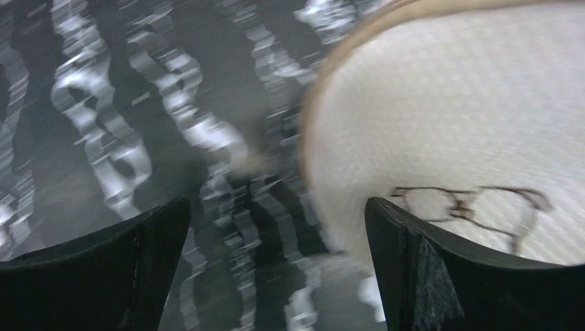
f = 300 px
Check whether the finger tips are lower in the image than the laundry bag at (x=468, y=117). Yes.
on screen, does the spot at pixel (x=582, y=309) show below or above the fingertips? The spot at pixel (x=582, y=309) appears below the fingertips in the image.
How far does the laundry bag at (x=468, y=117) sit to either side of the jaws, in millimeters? Should be 100mm right.
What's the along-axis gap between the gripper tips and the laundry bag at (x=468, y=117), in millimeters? Approximately 35mm.
